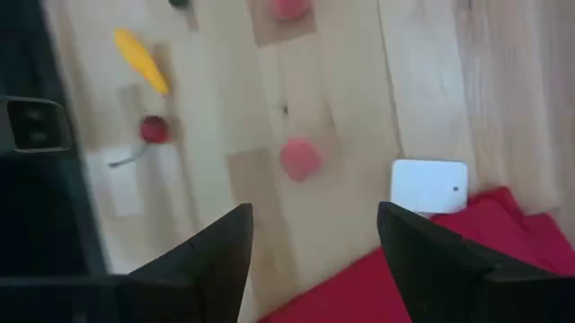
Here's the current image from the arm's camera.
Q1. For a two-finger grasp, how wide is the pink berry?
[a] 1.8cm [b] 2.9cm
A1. [b] 2.9cm

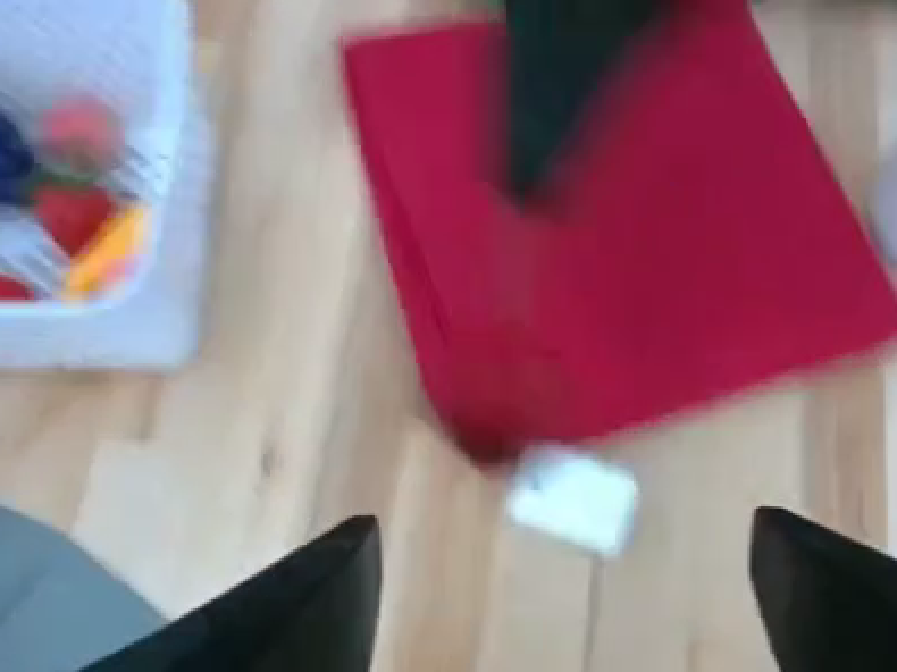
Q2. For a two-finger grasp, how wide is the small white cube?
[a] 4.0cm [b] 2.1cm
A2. [a] 4.0cm

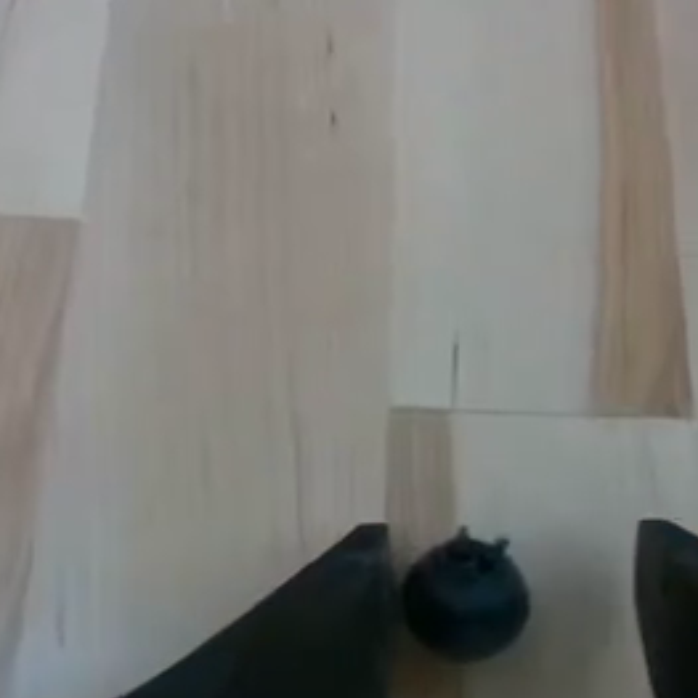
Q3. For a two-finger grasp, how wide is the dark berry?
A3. 1.5cm.

